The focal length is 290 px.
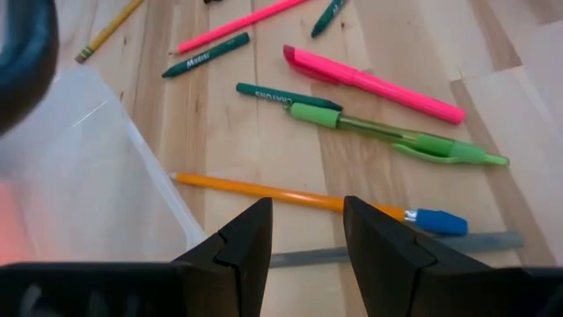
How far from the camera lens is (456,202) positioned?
0.16 m

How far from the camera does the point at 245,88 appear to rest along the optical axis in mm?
225

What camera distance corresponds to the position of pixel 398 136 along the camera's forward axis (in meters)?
0.18

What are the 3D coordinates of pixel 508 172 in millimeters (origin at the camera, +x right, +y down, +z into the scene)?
(126, 6, 158)

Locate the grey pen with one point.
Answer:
[482,242]

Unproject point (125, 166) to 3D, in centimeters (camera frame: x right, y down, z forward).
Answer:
(-13.0, 0.4, 23.3)

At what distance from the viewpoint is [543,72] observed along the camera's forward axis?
172mm

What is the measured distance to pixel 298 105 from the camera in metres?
0.20

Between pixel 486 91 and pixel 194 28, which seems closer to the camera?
pixel 486 91

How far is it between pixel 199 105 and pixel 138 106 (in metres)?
0.07

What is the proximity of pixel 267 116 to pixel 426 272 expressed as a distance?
17.5 cm

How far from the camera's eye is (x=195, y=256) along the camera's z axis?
62mm

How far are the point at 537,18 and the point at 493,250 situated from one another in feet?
0.52

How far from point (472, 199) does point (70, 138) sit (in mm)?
327

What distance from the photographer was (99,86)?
0.843 ft

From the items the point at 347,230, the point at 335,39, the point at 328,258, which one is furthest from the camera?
the point at 335,39

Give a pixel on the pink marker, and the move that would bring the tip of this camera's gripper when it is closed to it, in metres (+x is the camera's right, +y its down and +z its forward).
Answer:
(374,84), offset (0.051, -0.071, 0.082)

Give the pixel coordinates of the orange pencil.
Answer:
(290, 195)

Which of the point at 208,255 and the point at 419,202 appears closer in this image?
the point at 208,255

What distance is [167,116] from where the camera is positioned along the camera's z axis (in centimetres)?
24.5
